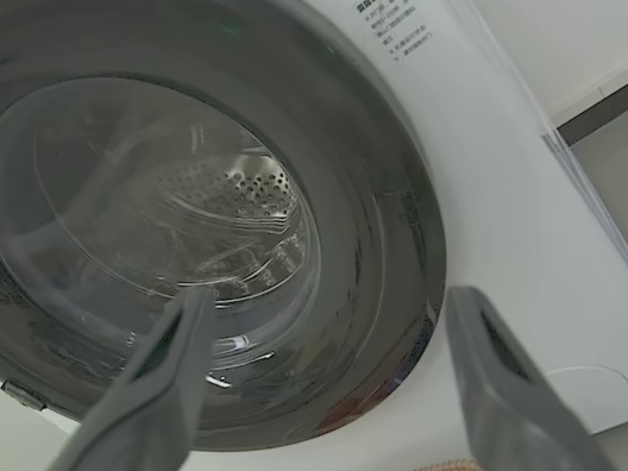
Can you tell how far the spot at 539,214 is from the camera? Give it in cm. 46.2 cm
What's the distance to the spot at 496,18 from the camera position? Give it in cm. 96.4 cm
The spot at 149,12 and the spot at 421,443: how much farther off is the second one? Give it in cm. 26.8 cm
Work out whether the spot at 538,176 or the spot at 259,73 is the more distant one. the spot at 538,176
